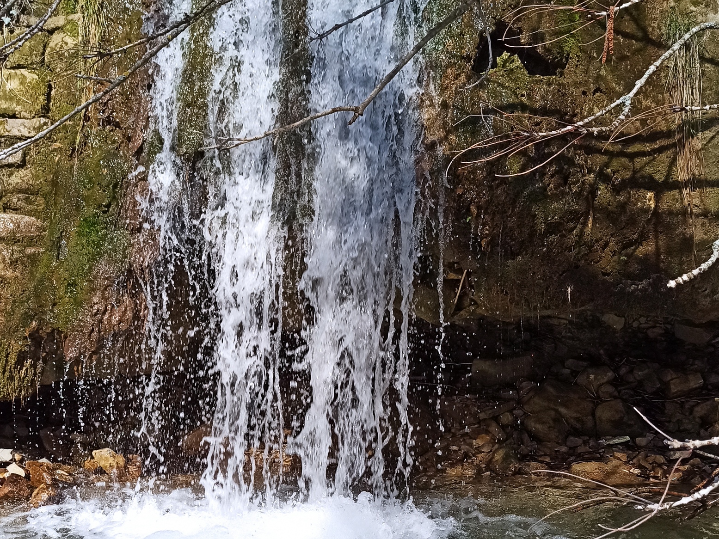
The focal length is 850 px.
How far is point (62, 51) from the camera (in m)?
5.367
